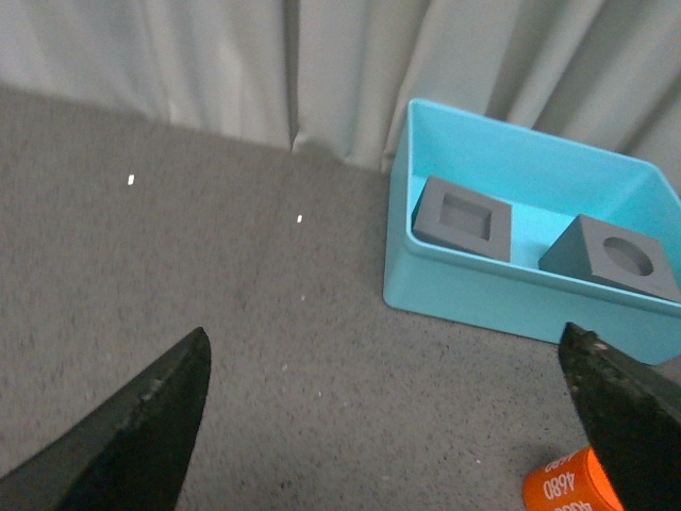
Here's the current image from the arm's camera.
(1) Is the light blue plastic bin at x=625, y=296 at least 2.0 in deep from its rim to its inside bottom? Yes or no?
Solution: yes
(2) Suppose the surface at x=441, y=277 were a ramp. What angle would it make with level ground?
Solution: 83°
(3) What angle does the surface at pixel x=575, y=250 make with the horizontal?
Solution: 89°
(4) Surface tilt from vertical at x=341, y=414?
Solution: 90°
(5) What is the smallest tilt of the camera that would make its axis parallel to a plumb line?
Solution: 44°
